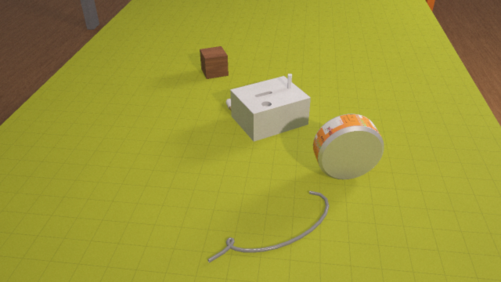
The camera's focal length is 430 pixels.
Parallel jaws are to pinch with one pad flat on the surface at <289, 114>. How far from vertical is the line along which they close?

90 degrees

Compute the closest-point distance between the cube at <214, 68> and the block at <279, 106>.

12.7 cm

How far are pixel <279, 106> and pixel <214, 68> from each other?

21.1 cm

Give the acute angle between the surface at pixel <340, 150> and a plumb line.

0 degrees

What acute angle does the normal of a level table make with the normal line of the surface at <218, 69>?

90 degrees

